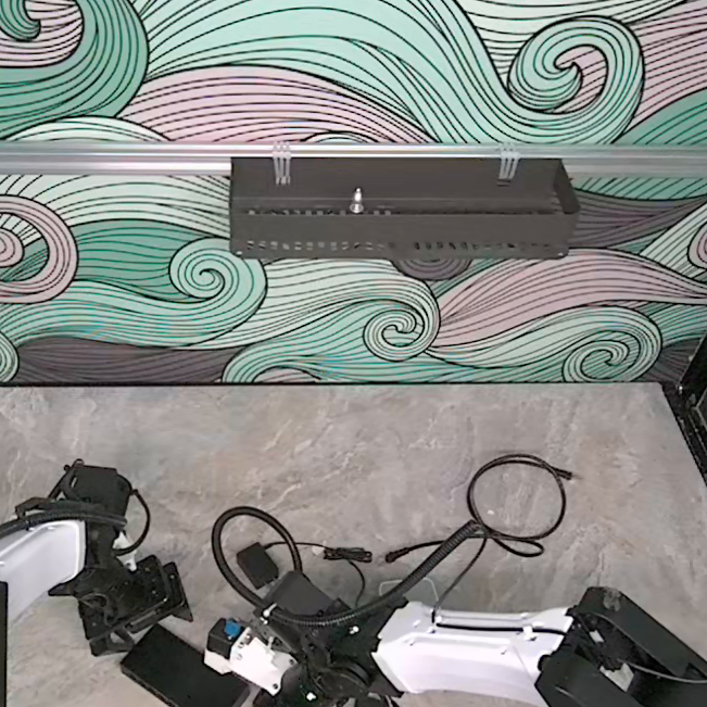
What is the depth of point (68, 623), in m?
0.987
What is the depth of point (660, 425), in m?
1.221
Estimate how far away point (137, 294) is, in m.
1.178
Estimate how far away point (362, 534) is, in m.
1.074
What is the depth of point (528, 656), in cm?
53.9
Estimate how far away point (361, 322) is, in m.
1.213
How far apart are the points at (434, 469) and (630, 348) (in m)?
0.396
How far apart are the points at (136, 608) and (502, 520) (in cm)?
52.4
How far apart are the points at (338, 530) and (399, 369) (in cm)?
32.0
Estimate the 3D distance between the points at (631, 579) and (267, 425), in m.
0.550
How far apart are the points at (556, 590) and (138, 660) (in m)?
0.533
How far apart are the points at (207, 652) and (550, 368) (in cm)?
75.2
